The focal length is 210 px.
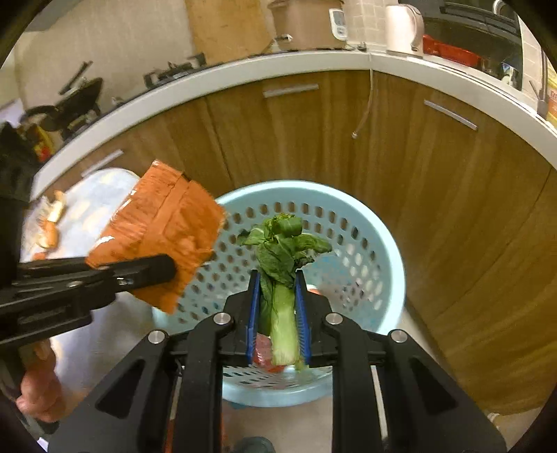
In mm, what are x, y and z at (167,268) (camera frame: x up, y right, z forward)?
(-27, -71, 124)

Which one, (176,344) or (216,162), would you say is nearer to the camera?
(176,344)

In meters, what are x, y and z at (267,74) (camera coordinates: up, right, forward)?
(0.337, -0.023, 0.390)

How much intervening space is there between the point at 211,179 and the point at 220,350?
53.0 cm

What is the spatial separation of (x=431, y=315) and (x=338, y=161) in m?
0.62

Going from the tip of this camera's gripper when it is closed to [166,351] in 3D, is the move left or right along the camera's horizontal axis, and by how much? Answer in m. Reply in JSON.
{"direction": "left", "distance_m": 0.040}

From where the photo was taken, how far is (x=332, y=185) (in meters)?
0.70

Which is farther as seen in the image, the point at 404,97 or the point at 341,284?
the point at 404,97

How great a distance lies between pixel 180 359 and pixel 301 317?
0.166 feet

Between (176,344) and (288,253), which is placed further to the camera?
(288,253)

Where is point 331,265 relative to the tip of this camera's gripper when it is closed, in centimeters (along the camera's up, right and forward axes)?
(-2.7, 8.7, 20.9)

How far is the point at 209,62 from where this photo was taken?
0.68 metres

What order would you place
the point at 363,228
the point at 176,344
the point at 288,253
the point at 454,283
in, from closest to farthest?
1. the point at 176,344
2. the point at 288,253
3. the point at 363,228
4. the point at 454,283

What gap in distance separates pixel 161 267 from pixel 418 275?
2.407 feet

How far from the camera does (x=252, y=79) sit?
15.26 inches

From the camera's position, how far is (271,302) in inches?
4.15

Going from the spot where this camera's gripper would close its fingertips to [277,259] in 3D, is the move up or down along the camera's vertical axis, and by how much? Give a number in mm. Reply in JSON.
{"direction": "up", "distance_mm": 20}

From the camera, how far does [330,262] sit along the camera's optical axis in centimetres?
33.9

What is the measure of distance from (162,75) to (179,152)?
0.35 metres

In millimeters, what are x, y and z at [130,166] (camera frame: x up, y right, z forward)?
(148, -364, 424)

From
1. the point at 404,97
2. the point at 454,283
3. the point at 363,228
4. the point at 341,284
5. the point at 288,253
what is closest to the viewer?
the point at 288,253

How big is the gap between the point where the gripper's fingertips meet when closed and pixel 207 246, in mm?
67

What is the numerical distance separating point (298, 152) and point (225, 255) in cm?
38.0

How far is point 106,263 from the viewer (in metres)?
0.10

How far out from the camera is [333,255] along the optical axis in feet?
1.06

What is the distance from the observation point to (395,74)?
364 mm

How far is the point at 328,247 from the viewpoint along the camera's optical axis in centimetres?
12.6
